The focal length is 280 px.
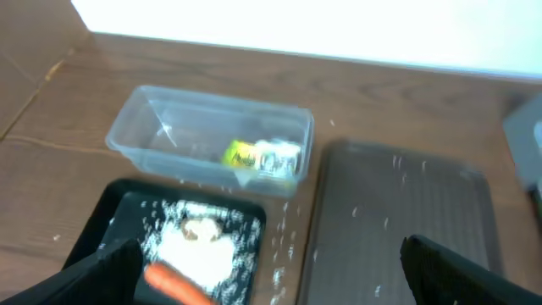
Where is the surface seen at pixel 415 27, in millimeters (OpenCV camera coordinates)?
(308, -271, 591)

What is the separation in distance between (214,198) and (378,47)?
0.51m

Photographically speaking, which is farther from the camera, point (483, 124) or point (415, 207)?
point (483, 124)

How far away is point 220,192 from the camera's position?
0.49 m

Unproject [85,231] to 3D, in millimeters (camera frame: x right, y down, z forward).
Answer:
(-284, 119, 411)

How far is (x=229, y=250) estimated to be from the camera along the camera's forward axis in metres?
0.43

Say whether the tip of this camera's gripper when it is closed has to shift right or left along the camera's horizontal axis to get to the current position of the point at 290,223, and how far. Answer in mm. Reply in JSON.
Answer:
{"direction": "right", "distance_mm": 31}

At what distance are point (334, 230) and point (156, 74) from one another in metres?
0.52

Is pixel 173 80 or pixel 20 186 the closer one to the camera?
pixel 20 186

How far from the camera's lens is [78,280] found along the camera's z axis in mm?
65

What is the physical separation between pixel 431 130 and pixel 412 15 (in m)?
0.24

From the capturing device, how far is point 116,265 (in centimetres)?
8.0

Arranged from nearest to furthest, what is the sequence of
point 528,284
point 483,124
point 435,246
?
point 435,246 → point 528,284 → point 483,124

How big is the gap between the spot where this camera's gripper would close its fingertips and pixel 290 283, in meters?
0.36

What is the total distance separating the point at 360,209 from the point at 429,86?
364 mm

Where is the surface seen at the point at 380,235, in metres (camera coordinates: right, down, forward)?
(0.178, 0.136, 0.453)

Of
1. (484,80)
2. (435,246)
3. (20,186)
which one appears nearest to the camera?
(435,246)

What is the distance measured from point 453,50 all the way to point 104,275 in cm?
76.1

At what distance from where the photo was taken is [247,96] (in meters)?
0.61

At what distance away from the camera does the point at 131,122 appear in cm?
47.8

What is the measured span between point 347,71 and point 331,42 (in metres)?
0.08

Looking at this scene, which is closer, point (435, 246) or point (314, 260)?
point (435, 246)

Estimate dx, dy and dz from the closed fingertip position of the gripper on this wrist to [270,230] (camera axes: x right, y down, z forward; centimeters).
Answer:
(-0.4, 9.6, 36.2)

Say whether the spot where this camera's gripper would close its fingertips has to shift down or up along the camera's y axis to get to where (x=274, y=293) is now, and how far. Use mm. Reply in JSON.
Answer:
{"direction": "down", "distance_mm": 176}

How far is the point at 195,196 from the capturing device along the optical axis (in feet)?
1.55

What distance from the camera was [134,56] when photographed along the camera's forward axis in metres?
0.67

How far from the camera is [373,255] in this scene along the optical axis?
43.7cm
